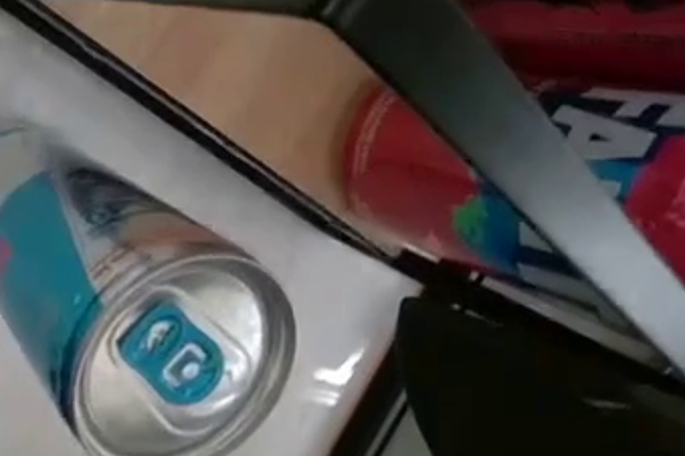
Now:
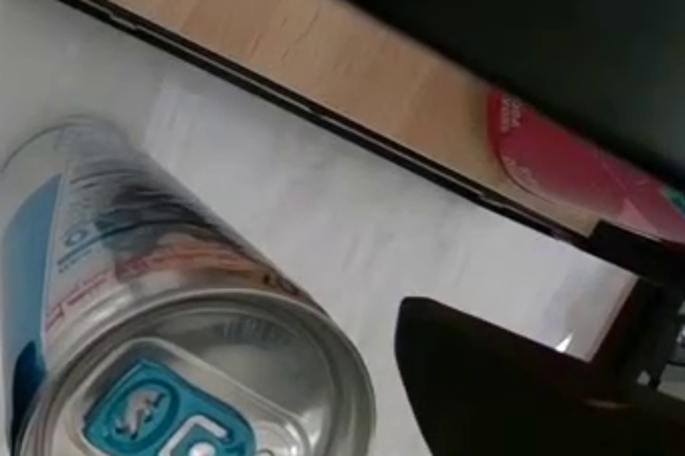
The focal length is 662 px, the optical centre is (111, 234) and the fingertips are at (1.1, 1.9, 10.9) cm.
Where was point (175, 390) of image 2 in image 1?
[180, 324]
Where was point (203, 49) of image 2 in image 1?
[149, 82]
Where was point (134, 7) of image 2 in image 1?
[104, 41]
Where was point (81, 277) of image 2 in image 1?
[111, 243]
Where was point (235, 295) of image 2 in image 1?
[217, 260]
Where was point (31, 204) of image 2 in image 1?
[19, 198]
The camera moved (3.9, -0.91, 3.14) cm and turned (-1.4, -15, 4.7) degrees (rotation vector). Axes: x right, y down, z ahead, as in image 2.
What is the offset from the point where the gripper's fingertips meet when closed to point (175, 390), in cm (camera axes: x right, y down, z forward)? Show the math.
Match in image 1: (180, 324)
Lens distortion: small
Without the rotation = (180, 324) rotated by (1.4, 15, -4.7) degrees = (371, 299)
Disparity in x = 371 - 175 = 196 px
Pixels from centre = 371 - 111 = 260 px
Depth = (focal length × move right - pixels from centre × move ahead) / disparity = (662 × 3.9 - 260 × 3.14) / 196 = (2581.8 - 816.4) / 196 = 1765.4 / 196 = 9.0 cm
Right of the camera = (x - centre x) × depth / focal length = (175 - 111) × 9.0 / 662 = 0.9 cm
Down from the camera = (y - centre y) × depth / focal length = (390 - 234) × 9.0 / 662 = 2.1 cm
Offset = (right, down, depth) - fingertips = (0.9, 2.1, 9.0) - (1.1, 1.9, 10.9) = (-0.2, 0.2, -1.9) cm
Between the fingers? yes
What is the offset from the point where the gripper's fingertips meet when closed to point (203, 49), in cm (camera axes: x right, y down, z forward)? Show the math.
Match in image 1: (149, 82)
Lens distortion: small
Without the rotation = (149, 82) rotated by (1.4, 15, -4.7) degrees = (316, 47)
Disparity in x = 316 - 203 = 113 px
Pixels from centre = 316 - 111 = 205 px
Depth = (focal length × move right - pixels from centre × move ahead) / disparity = (662 × 3.9 - 205 × 3.14) / 113 = (2581.8 - 643.7) / 113 = 1938.1 / 113 = 17.2 cm
Right of the camera = (x - centre x) × depth / focal length = (203 - 111) × 17.2 / 662 = 2.4 cm
Down from the camera = (y - centre y) × depth / focal length = (49 - 234) × 17.2 / 662 = -4.8 cm
Offset = (right, down, depth) - fingertips = (2.4, -4.8, 17.2) - (1.1, 1.9, 10.9) = (1.3, -6.7, 6.3) cm
Between the fingers? no
